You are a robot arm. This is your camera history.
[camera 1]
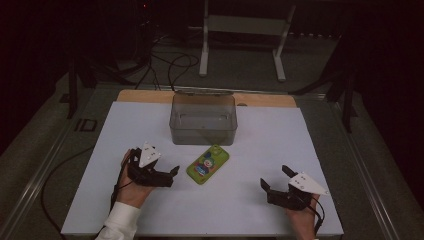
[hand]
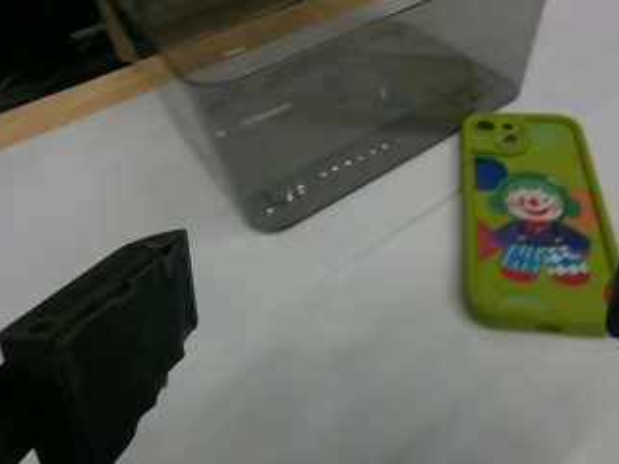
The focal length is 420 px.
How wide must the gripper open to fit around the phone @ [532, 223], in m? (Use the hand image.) 0.076 meters
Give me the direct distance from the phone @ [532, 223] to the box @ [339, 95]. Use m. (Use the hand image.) 0.120 meters
